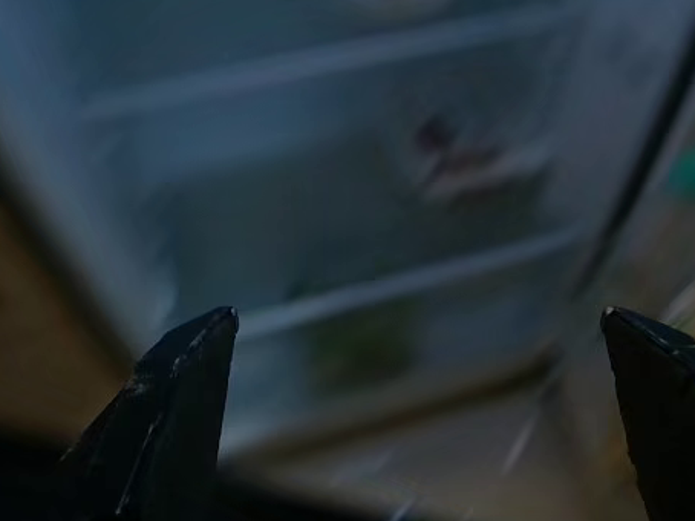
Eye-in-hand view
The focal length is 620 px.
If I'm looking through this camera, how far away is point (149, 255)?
48.4 cm
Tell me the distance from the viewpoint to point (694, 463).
7.7 cm
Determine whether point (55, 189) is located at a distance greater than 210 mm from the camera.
Yep
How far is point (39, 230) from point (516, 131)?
44.7 cm
